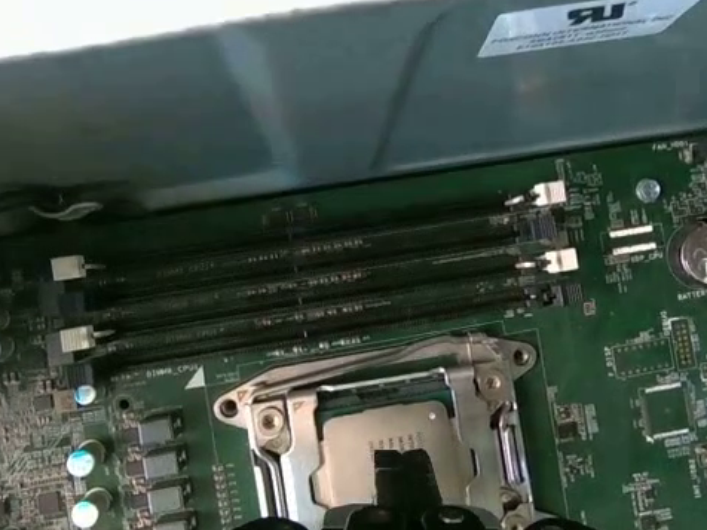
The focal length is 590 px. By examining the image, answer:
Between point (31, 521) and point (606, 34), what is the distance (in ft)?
0.665

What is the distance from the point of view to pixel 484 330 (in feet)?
0.618

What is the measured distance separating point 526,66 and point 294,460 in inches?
5.21

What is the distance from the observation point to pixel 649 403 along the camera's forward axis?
7.51 inches

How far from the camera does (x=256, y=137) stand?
0.412 feet

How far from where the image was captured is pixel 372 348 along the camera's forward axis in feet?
0.612

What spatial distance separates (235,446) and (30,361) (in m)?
0.069

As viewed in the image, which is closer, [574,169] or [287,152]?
[287,152]

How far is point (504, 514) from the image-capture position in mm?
182

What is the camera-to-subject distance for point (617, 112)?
0.150 metres

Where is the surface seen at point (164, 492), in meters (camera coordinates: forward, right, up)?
(0.178, -0.056, -0.068)

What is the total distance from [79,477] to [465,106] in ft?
0.520

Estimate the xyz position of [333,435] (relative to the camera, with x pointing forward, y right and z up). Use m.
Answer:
(0.179, -0.006, -0.051)

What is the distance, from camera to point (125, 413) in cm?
18.5

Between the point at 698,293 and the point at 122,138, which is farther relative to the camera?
the point at 698,293

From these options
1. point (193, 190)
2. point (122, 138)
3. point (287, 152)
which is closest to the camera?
point (122, 138)

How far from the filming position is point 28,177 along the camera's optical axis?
0.136 metres
